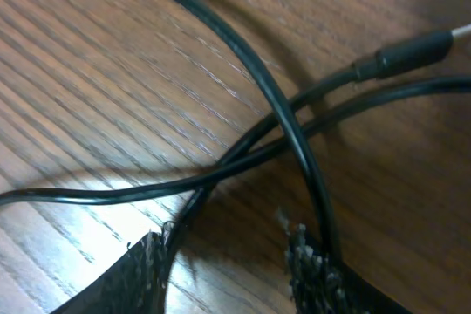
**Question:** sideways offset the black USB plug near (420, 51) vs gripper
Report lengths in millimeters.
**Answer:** 60 right

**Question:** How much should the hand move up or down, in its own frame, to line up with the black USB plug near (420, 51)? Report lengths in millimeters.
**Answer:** 65 up

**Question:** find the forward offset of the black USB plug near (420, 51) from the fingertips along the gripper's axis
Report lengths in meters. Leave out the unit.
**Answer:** 0.017

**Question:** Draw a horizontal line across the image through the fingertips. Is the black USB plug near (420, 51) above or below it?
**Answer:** above

